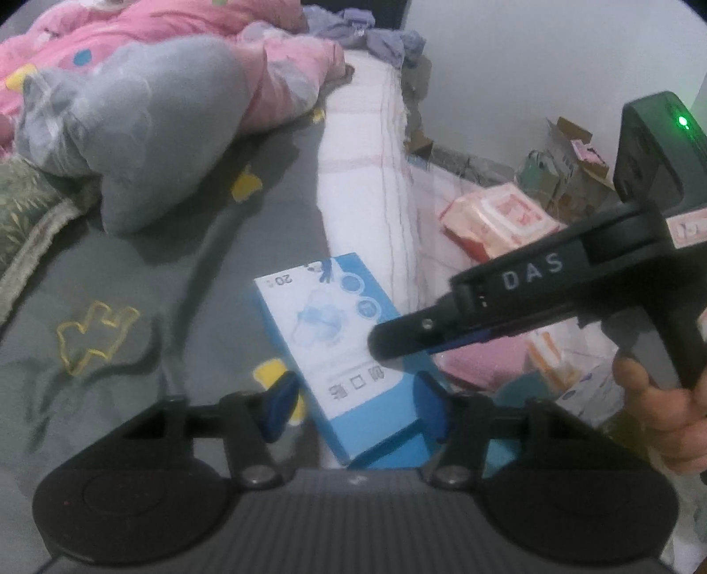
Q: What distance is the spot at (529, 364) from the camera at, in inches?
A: 10.9in
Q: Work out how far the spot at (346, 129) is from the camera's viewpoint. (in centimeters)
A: 45.8cm
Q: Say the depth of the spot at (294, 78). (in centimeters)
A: 44.3cm
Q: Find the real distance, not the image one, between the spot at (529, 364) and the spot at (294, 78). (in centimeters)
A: 52.6cm
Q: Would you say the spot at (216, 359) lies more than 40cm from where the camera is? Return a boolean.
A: False
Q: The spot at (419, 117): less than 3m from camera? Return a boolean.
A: True
